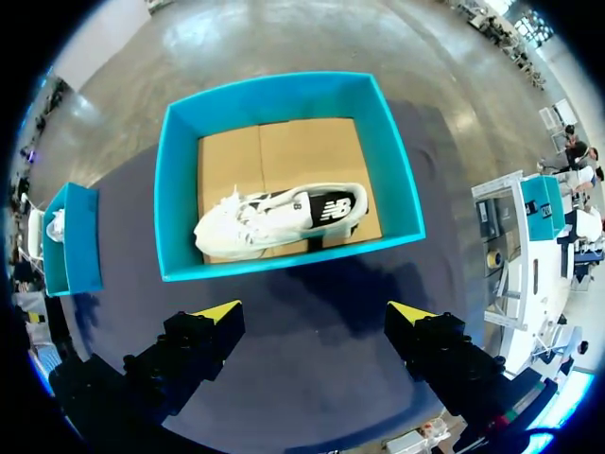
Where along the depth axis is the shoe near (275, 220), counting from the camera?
around 265 millimetres
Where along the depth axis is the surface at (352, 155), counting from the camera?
around 389 millimetres
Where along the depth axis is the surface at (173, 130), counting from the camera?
around 246 millimetres
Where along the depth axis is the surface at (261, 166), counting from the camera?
around 369 millimetres
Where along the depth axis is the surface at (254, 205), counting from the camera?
around 280 millimetres
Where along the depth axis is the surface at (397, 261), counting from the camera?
around 384 millimetres
